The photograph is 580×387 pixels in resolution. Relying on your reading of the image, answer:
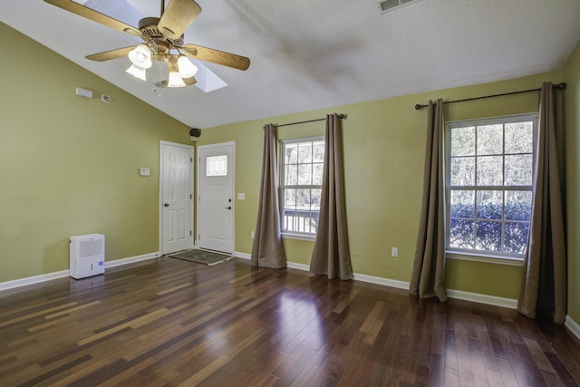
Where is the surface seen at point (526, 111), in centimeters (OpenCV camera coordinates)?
(254, -87, 282)

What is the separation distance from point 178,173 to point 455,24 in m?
4.82

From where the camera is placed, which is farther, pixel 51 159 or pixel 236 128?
pixel 236 128

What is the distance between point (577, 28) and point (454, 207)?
191 cm

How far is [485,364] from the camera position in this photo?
1.94 metres

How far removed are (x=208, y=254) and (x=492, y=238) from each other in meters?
4.43

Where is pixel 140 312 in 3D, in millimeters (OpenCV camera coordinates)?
(-1523, 1213, 2693)

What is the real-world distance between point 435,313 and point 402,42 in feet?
9.19

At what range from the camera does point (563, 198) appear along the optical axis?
2.61 m

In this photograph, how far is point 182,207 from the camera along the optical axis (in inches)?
210

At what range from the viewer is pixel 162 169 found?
4945 mm

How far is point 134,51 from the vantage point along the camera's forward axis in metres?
2.08

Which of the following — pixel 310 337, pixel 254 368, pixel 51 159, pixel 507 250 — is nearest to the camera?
pixel 254 368

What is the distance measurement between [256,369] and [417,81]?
11.1 feet

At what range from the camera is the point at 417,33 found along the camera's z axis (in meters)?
2.54

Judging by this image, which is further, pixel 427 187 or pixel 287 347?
pixel 427 187

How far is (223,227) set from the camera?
16.9ft

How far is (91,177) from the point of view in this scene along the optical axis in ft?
13.2

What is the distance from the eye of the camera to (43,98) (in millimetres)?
3506

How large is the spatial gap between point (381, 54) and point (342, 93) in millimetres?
822

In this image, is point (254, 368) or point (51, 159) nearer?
point (254, 368)

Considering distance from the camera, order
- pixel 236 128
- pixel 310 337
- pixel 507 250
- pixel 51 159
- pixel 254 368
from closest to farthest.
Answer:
pixel 254 368
pixel 310 337
pixel 507 250
pixel 51 159
pixel 236 128

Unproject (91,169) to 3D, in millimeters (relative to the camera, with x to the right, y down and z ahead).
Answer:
(-3025, -360, 4027)
